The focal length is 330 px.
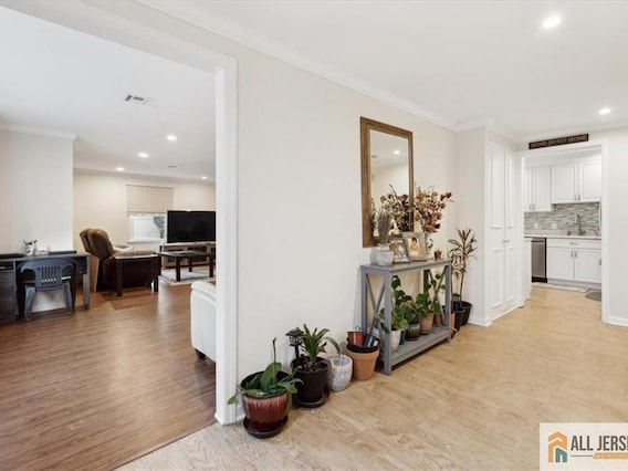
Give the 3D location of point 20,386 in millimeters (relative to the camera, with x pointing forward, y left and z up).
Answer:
(2656, 2286, -1179)

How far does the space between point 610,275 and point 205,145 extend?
20.2 ft

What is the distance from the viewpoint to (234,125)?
214 centimetres

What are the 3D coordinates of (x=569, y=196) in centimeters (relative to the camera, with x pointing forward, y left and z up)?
(620, -502, 77)

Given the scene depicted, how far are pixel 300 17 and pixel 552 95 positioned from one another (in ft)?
8.94

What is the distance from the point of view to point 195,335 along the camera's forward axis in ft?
10.1

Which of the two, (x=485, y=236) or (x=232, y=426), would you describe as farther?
(x=485, y=236)

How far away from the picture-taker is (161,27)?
1.86 m

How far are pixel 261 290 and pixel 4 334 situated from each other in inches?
145

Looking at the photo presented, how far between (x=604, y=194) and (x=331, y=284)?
3.82 m

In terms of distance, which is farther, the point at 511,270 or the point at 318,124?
the point at 511,270

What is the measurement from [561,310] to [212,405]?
15.9 feet

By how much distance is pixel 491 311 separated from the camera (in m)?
4.09

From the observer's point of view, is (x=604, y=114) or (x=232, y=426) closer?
(x=232, y=426)

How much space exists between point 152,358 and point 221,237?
179cm

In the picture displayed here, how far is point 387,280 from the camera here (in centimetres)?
275

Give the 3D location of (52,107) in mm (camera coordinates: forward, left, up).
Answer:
(3832, 2948, 1444)

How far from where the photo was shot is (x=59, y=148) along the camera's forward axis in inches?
195

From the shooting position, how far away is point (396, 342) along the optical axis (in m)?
2.90

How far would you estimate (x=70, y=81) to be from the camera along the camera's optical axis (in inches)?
122

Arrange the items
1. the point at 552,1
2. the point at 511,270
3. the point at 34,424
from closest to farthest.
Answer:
the point at 552,1 → the point at 34,424 → the point at 511,270

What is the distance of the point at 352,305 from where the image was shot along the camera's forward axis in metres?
2.93

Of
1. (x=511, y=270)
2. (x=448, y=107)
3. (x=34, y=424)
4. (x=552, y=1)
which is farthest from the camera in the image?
(x=511, y=270)
